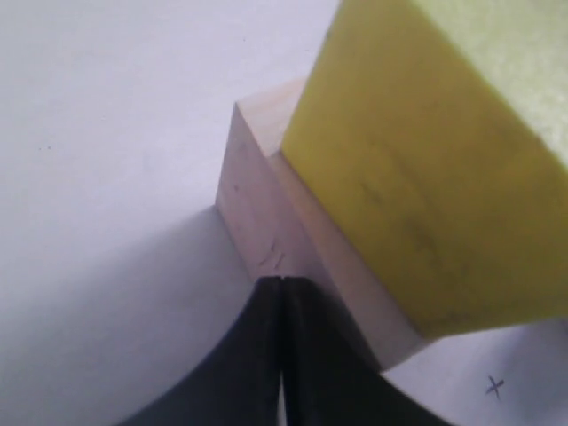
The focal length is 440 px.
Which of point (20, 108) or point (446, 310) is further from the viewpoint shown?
point (20, 108)

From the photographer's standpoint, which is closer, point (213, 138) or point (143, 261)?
point (143, 261)

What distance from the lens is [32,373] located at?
0.15 metres

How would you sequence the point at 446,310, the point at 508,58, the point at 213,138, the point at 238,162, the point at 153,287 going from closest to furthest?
the point at 508,58
the point at 446,310
the point at 238,162
the point at 153,287
the point at 213,138

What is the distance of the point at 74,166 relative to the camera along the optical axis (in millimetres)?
181

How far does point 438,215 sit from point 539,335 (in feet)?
0.54

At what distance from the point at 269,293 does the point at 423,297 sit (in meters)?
0.04

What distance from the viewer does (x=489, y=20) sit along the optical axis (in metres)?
0.06

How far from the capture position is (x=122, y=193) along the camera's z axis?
0.596 feet

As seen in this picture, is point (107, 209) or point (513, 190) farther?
point (107, 209)

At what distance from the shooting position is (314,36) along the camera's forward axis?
0.789ft

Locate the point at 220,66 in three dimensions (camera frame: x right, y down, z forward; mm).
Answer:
(-31, -63, 218)

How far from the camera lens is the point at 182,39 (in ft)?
0.72

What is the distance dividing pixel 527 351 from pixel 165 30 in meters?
0.23

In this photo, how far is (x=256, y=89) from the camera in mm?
218

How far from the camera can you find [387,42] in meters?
0.07

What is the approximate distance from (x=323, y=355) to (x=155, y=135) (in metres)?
0.14

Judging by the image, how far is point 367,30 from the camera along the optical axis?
67 millimetres

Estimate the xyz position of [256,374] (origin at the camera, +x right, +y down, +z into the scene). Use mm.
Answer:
(-4, 29, 71)

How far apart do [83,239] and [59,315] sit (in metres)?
0.03

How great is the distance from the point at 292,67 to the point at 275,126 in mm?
126

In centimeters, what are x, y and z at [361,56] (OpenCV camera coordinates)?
(1.3, -2.2, 7.0)

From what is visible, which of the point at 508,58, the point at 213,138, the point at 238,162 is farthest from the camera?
the point at 213,138
